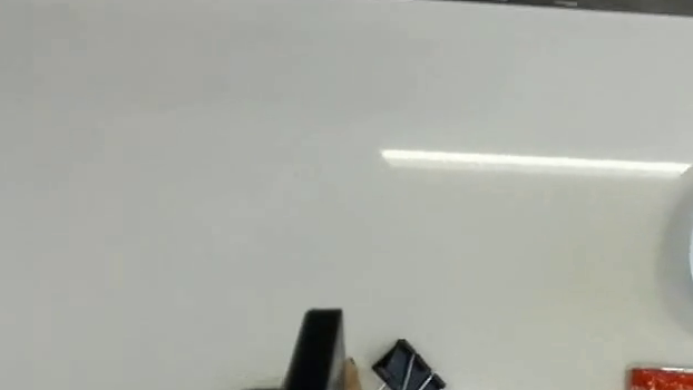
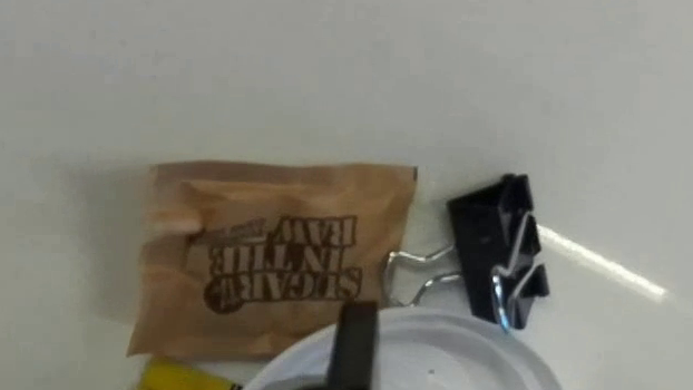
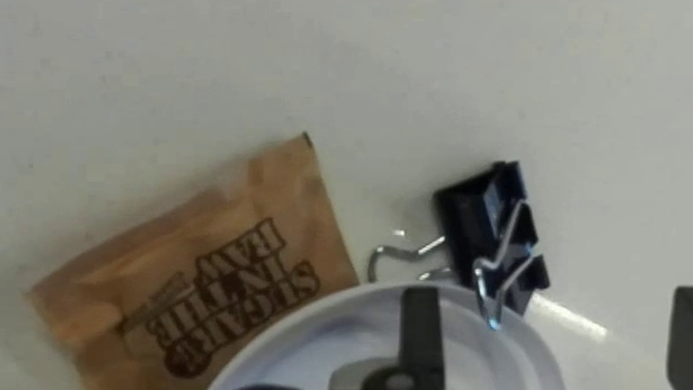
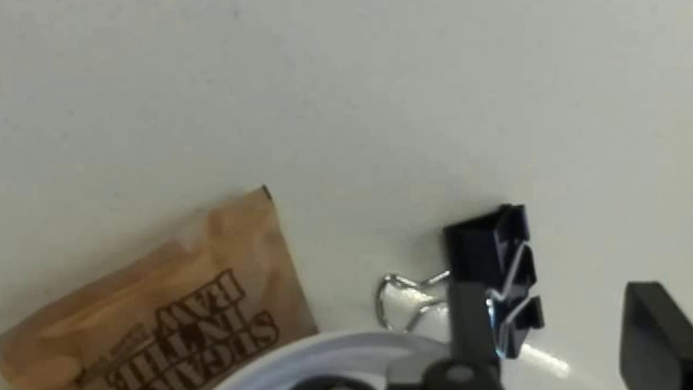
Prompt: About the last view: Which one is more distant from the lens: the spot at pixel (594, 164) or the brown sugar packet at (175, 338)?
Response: the spot at pixel (594, 164)

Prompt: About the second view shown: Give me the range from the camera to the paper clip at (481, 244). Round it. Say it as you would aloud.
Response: nineteen centimetres

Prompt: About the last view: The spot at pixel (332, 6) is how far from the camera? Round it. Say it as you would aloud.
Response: eighteen centimetres

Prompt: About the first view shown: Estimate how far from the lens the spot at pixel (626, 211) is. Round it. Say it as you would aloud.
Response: thirty-nine centimetres

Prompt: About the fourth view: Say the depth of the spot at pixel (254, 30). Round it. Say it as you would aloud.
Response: seventeen centimetres

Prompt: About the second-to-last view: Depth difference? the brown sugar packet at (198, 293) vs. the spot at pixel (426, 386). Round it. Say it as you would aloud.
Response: four centimetres

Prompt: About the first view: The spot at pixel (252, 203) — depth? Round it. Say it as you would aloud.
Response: thirty-eight centimetres

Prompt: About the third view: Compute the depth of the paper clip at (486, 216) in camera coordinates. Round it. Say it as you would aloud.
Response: eighteen centimetres

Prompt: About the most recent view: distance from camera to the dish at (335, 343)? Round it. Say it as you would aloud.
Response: seventeen centimetres

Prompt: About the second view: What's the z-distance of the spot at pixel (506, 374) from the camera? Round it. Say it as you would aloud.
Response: twenty centimetres

